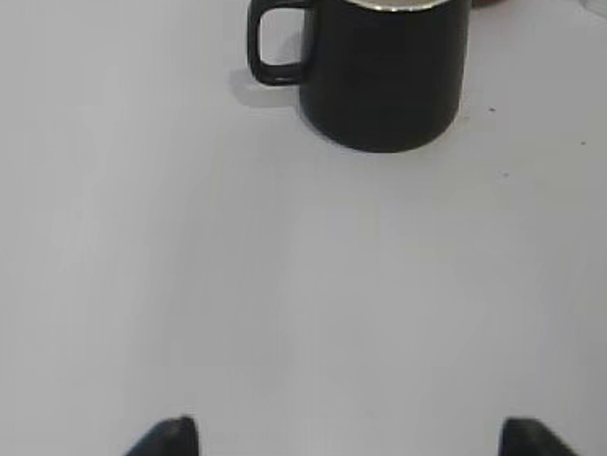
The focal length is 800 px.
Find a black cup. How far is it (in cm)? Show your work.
Location: (401, 85)
Edges: (247, 22), (466, 45)
Span in the image = sqrt((466 - 247)**2 + (45 - 22)**2) = 220 px
True span ~ 11.1 cm
Depth = focal length * true span / span in the image = 800 * 11.1 / 220 = 40.4 cm
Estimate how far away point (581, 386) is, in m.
0.331
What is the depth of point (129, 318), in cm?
34.7
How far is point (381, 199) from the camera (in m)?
0.401
